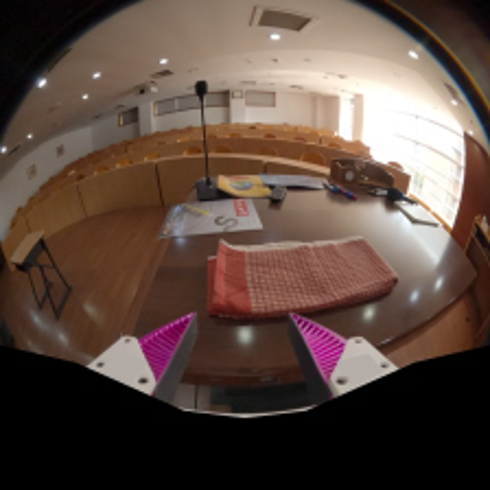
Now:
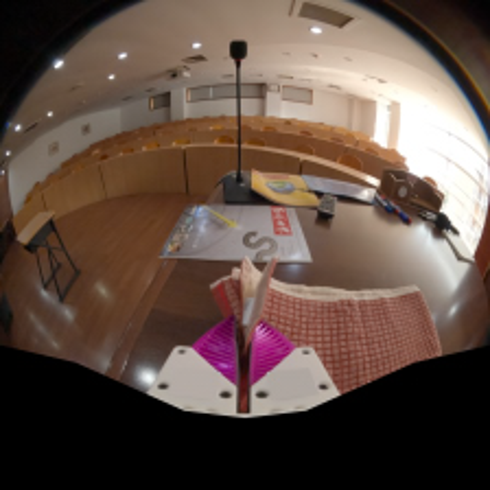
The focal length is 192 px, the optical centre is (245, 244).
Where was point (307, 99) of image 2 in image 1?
[270, 102]
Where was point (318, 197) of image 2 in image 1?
[270, 189]
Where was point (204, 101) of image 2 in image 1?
[171, 114]
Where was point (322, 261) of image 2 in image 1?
[271, 228]
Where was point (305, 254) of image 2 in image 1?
[258, 225]
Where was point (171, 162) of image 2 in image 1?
[145, 177]
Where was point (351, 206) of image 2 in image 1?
[301, 193]
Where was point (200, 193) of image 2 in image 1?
[174, 203]
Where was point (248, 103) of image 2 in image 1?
[213, 112]
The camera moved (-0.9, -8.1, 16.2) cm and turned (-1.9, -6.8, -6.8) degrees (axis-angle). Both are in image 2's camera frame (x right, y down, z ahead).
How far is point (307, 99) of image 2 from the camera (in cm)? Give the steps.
Match in image 1: (270, 102)
Lens distortion: too large to triangulate
Depth by eye ≈ 507.0 cm
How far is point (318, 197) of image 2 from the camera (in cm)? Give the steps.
Match in image 1: (270, 189)
Lens distortion: too large to triangulate
Depth by eye ≈ 55.3 cm
